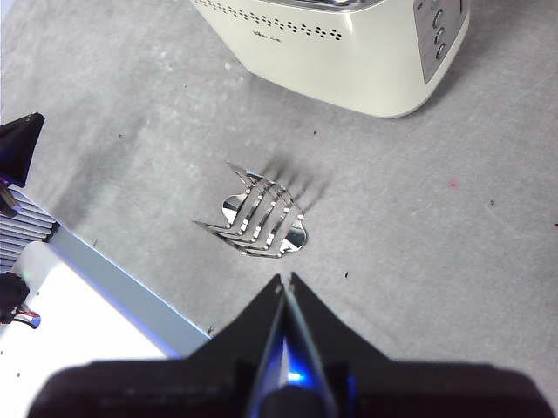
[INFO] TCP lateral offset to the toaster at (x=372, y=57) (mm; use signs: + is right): 66
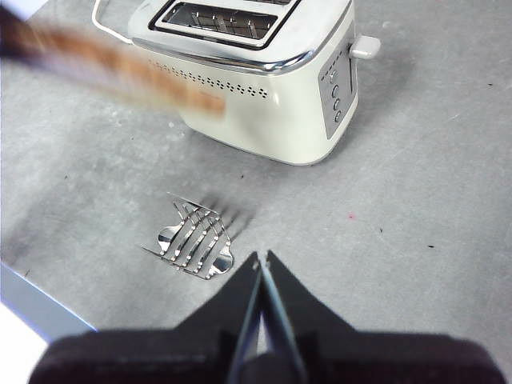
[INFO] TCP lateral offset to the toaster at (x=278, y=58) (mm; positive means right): 14
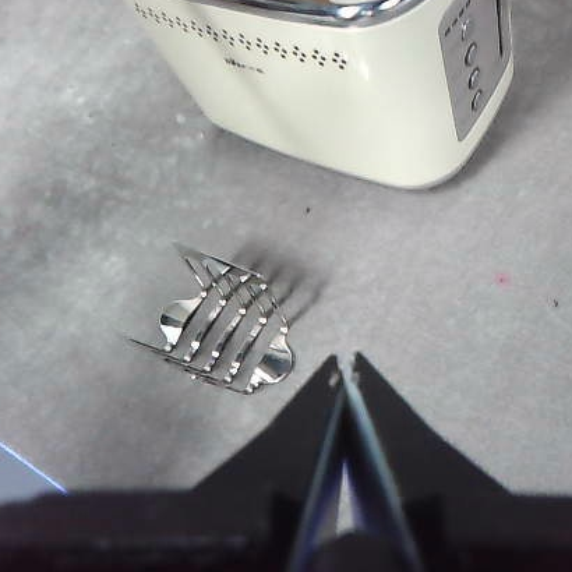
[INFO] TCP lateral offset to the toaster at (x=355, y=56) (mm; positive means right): 4
